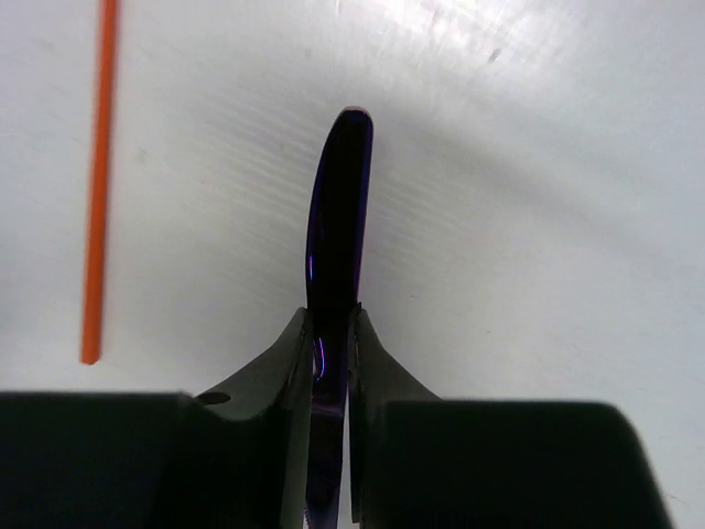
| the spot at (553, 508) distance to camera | 1.1 inches. |
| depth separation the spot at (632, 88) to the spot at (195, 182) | 1.0 inches. |
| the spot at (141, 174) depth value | 6.8 inches. |
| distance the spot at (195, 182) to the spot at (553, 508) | 6.7 inches. |
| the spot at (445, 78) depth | 5.9 inches. |
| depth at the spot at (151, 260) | 7.4 inches. |
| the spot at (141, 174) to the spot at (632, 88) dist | 7.3 inches. |
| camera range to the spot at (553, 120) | 6.0 inches. |
